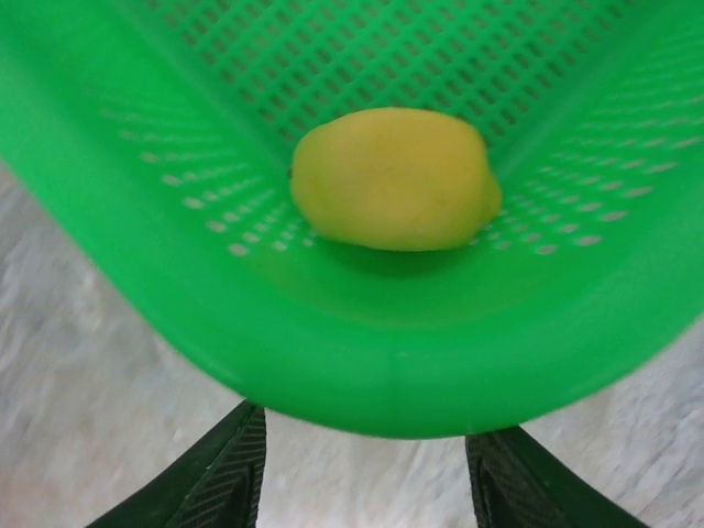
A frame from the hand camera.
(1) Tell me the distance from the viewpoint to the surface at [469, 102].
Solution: Around 16.7 cm.
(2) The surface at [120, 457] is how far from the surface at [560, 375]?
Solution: It comes to 17.5 cm.
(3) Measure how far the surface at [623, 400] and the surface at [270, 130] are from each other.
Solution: The distance is about 17.2 cm.
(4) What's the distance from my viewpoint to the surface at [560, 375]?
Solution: Roughly 7.3 cm.
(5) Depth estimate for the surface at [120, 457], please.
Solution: 17.3 cm from the camera.
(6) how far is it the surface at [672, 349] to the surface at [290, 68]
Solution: It comes to 18.4 cm.
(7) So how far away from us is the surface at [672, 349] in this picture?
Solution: 16.3 cm, roughly.
